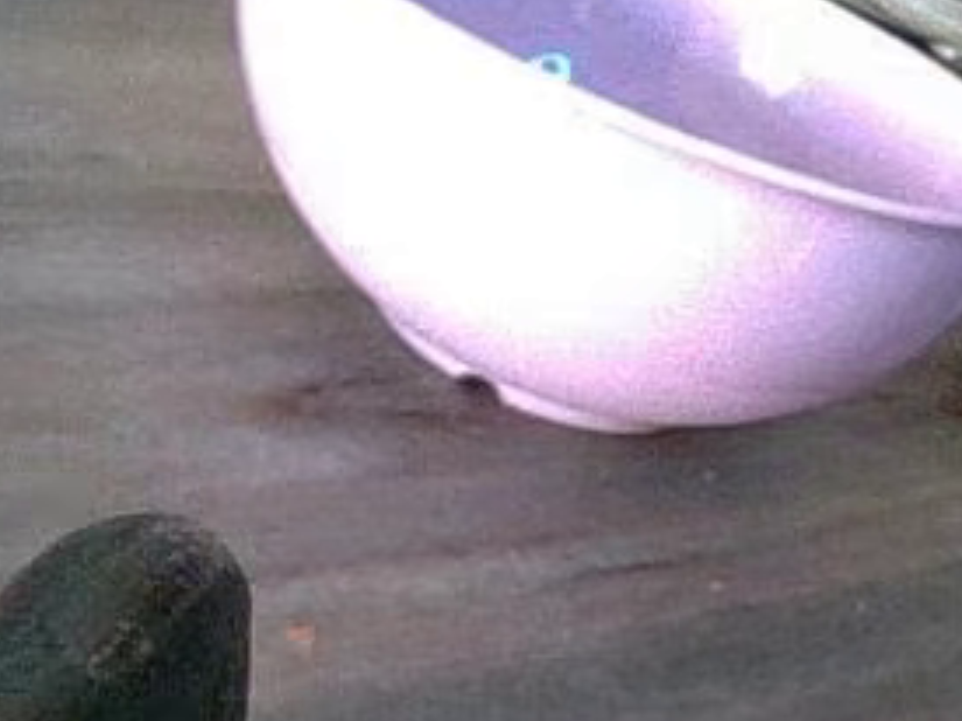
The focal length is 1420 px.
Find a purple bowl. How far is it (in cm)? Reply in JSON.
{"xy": [610, 124], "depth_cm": 17.0}
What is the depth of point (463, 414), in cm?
22.8
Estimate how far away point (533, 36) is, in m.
0.282
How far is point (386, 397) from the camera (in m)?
0.224
